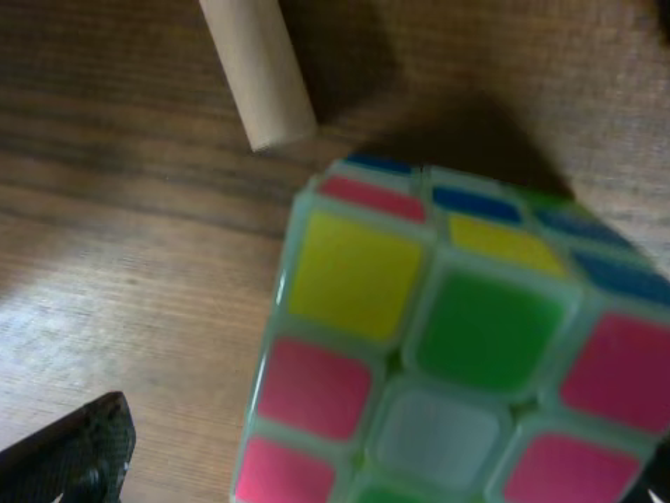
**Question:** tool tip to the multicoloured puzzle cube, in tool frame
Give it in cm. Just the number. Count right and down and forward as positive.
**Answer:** [2.0, -3.3, -2.3]

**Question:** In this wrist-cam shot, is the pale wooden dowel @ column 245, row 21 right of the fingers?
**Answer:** no

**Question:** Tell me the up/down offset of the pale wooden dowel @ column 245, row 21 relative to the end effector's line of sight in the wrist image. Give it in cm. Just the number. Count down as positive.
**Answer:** -7.5

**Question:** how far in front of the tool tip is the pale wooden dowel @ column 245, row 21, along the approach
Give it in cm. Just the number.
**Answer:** 2.7

